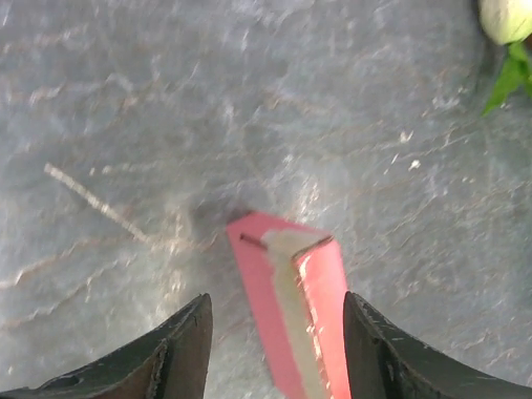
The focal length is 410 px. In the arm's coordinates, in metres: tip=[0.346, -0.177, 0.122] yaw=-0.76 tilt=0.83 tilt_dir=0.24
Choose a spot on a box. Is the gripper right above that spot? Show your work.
Box: pixel (291, 267)
Spot straight below the gripper: (182, 254)
Gap right in the picture ≈ 0.028 m
Gap up in the picture ≈ 0.004 m
Picture right, in the arm's axes = (cos(yaw), sin(yaw)) = (cos(-0.76), sin(-0.76)) = (0.725, -0.689)
Picture up, in the arm's axes = (-sin(yaw), cos(yaw)) = (0.689, 0.725)
Move = gap right * picture right + gap up * picture up = 0.028 * (0.725, -0.689) + 0.004 * (0.689, 0.725) = (0.023, -0.016) m
Goal = tip + move = (0.346, -0.177) + (0.023, -0.016) = (0.369, -0.193) m
Distance to move = sqrt(0.023^2 + (-0.016)^2) = 0.028 m
Lined up (within 0.02 m)? 0.028 >= 0.02, so no
